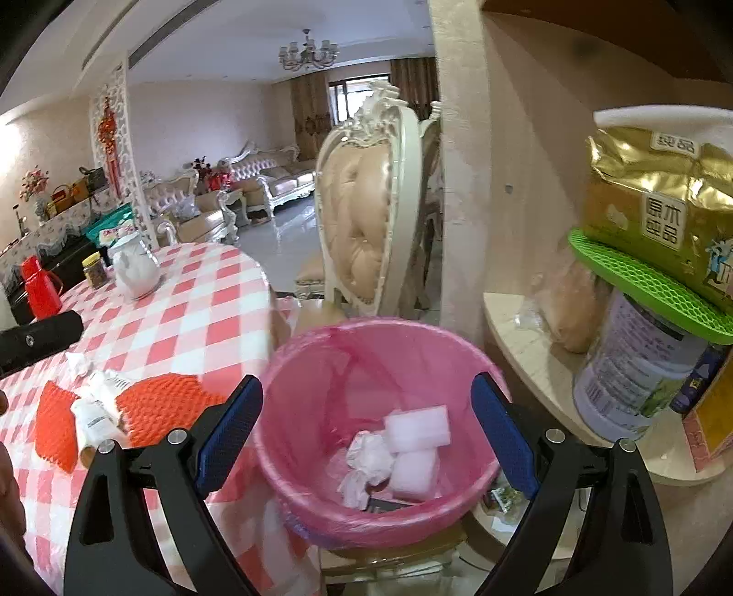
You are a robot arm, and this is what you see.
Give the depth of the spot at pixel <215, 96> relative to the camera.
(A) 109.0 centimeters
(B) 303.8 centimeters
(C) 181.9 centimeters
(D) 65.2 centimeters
(B)
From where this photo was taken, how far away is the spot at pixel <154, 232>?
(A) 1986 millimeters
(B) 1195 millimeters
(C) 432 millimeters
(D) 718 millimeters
(A)
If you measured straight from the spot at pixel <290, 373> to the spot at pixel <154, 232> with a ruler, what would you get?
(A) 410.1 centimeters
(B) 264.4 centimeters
(B)
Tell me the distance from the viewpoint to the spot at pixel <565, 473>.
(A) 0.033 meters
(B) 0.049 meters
(B)
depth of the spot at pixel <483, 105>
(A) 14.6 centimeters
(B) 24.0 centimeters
(B)
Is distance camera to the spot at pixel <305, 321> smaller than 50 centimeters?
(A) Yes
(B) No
(B)
